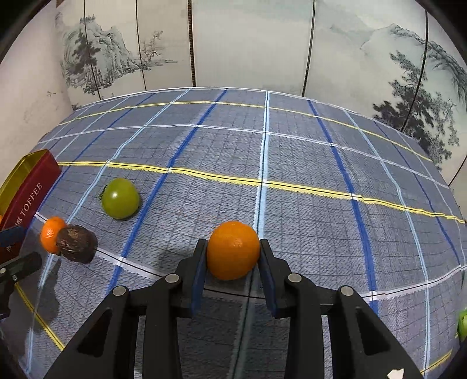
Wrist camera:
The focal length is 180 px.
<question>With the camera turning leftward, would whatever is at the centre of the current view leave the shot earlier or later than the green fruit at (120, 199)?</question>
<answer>Earlier.</answer>
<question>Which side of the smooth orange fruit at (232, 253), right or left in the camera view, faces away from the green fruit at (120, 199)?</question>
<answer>Right.</answer>
